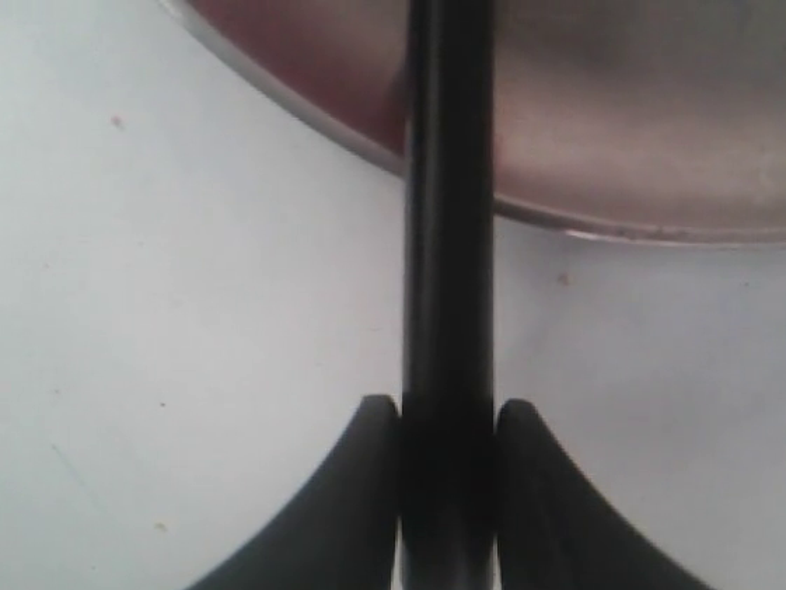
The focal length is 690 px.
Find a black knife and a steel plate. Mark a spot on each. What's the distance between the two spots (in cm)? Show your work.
Black knife: pixel (449, 280), depth ≈ 11.2 cm
Steel plate: pixel (701, 114), depth ≈ 12.8 cm
Difference in the image plane ≈ 5.6 cm
Depth difference = 12.8 − 11.2 = 1.6 cm
Distance = √(difference in the image plane² + depth difference²) = √(5.6² + 1.6²) = 5.8 cm
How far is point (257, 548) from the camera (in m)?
0.07
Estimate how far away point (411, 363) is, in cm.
11.3
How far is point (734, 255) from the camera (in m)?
0.15
